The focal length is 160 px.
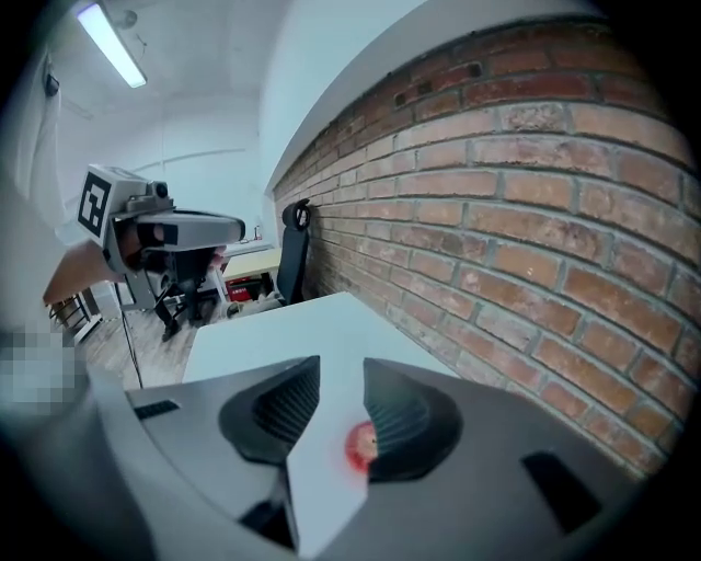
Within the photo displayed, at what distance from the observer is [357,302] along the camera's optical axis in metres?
0.634

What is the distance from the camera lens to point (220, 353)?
0.371 m

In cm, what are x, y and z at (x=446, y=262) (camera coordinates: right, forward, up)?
(21.5, 31.3, 3.4)

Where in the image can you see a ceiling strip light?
(111,45)

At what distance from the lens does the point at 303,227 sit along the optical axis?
31.58 inches

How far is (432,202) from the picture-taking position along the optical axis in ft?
1.013

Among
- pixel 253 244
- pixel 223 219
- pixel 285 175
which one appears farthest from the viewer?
pixel 253 244

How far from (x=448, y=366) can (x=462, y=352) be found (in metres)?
0.062

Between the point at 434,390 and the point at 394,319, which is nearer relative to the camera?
the point at 434,390

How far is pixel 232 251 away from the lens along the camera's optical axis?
1.681 metres

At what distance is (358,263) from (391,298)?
193 millimetres

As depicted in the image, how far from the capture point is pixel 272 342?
432mm

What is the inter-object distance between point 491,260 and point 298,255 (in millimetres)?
741

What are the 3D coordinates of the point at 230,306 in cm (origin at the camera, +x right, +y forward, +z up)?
(-66.8, 86.3, -16.4)

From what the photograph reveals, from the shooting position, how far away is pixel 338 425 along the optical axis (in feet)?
0.778

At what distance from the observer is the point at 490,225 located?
0.723 feet

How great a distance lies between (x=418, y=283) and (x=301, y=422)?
38.2 cm

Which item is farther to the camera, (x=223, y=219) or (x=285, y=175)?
(x=285, y=175)
